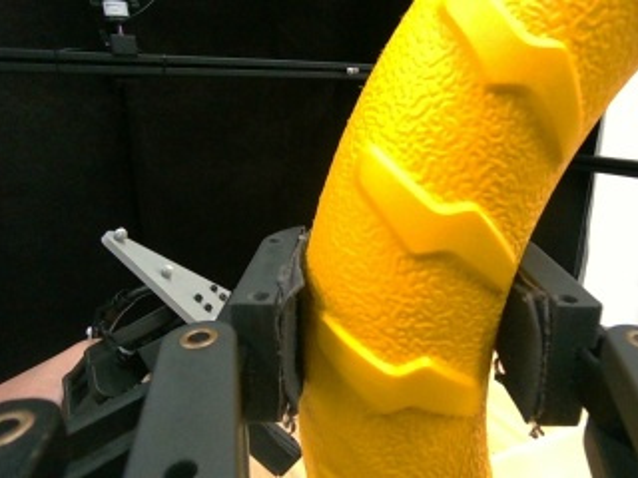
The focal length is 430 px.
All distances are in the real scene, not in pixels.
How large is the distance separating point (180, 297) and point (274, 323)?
0.536 ft

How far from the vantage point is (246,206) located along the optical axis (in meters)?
1.18

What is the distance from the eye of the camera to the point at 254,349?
0.07 metres

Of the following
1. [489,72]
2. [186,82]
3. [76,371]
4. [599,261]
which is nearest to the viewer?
[489,72]

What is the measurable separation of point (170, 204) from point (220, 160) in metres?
0.16

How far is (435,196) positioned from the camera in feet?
0.21

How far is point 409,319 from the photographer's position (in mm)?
70

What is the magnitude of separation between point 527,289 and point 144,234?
1121mm

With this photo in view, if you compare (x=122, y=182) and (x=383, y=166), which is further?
(x=122, y=182)

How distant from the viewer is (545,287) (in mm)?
71

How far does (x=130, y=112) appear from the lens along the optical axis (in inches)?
39.75

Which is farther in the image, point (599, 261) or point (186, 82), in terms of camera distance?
point (599, 261)

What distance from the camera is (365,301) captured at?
0.07m

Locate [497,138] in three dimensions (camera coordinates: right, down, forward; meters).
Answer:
(0.026, -0.015, 0.061)

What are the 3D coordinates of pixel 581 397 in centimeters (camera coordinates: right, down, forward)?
(4.4, 2.7, 6.9)

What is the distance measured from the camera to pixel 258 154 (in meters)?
1.15

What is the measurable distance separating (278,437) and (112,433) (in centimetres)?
24.1

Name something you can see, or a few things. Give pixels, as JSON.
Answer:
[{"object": "textured yellow foam ring", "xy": [435, 249]}]
